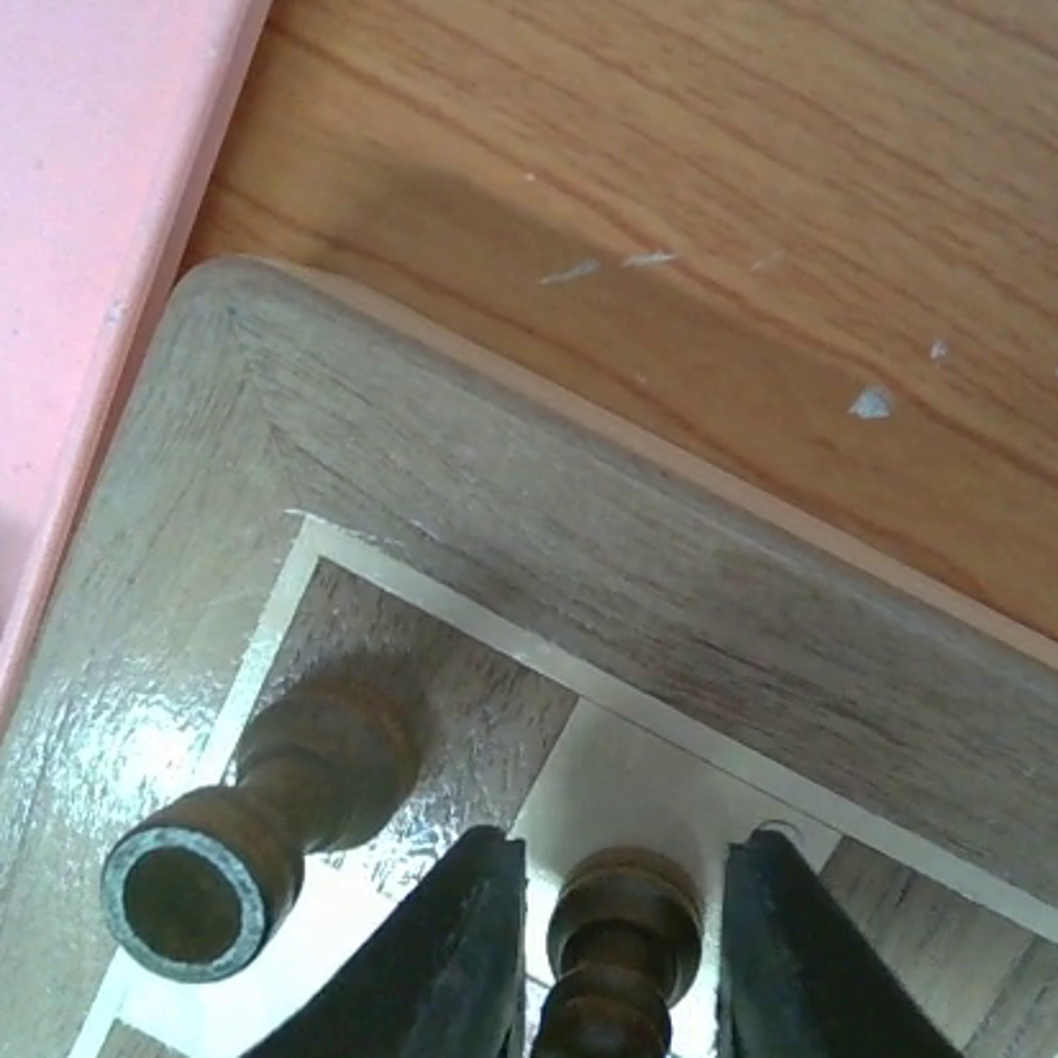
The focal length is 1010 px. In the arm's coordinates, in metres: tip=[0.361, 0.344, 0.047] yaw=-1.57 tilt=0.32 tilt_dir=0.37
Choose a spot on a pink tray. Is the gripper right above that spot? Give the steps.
Pink tray: pixel (19, 96)
Going straight down, the gripper lands at: (632, 886)
Gap right in the picture: about -0.078 m
Gap up in the picture: about 0.082 m
Picture right, in the arm's axes = (cos(yaw), sin(yaw)) = (cos(-1.57), sin(-1.57)) = (0.001, -1.000)
Picture up, in the arm's axes = (-sin(yaw), cos(yaw)) = (1.000, 0.001)
Move = gap right * picture right + gap up * picture up = -0.078 * (0.001, -1.000) + 0.082 * (1.000, 0.001) = (0.082, 0.078) m
Target = tip + move = (0.361, 0.344) + (0.082, 0.078) = (0.443, 0.422) m
Distance to move = sqrt(0.082^2 + 0.078^2) = 0.113 m
Lined up (within 0.02 m)? 0.113 >= 0.02, so no
